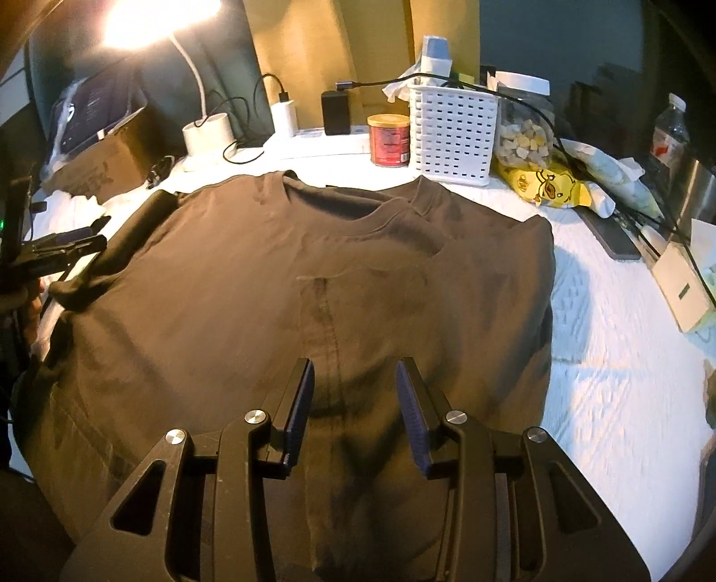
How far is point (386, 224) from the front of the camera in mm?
220

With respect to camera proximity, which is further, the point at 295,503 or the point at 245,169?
the point at 245,169

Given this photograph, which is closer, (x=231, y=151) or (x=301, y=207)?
(x=301, y=207)

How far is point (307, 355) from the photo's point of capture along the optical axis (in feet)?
0.526

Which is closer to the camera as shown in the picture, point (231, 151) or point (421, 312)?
point (421, 312)

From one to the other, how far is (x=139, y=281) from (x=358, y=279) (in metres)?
0.216

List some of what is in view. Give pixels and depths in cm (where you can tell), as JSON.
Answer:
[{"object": "phone", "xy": [613, 237]}, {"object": "red can", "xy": [388, 138], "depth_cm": 29.7}, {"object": "dark brown T-shirt", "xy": [358, 269], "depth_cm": 20.1}, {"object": "white basket", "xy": [451, 134], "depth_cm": 24.7}]

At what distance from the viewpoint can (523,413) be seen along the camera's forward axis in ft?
0.343

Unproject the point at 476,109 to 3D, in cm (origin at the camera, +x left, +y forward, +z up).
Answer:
(-12.5, 21.6, 18.7)

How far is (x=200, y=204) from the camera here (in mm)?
292

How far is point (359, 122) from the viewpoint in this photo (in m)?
0.367

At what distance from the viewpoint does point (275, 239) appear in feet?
0.772

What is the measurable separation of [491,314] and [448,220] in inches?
4.00

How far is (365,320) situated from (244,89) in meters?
0.446

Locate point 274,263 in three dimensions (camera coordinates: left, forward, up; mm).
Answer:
(64, 215, 23)

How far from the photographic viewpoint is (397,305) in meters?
0.177

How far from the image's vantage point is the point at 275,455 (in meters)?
0.063

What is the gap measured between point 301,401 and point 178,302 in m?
0.169
